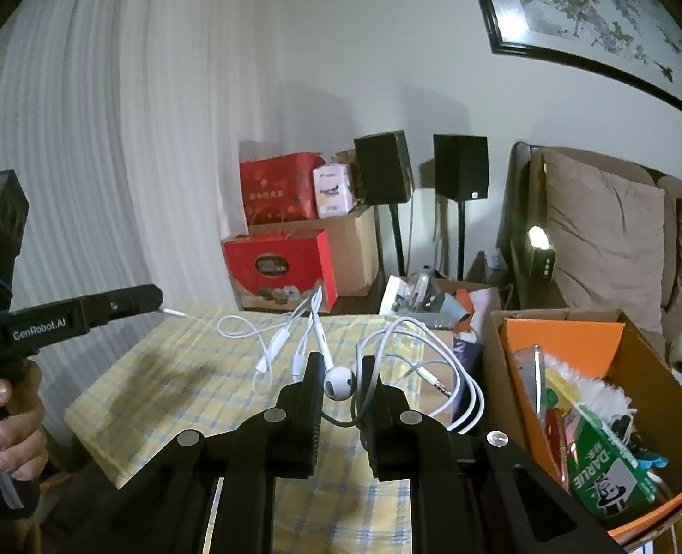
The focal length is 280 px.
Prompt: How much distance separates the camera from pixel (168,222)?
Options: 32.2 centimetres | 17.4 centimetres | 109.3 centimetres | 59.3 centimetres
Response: 59.3 centimetres

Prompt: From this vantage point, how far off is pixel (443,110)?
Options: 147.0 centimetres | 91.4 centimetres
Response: 91.4 centimetres

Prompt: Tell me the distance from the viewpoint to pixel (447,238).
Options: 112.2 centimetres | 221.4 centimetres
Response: 112.2 centimetres

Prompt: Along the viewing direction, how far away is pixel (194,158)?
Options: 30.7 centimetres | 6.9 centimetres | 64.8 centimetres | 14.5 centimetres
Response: 64.8 centimetres

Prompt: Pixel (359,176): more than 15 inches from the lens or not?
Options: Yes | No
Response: Yes

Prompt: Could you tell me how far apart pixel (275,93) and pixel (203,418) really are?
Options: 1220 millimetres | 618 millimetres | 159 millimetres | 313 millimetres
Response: 1220 millimetres

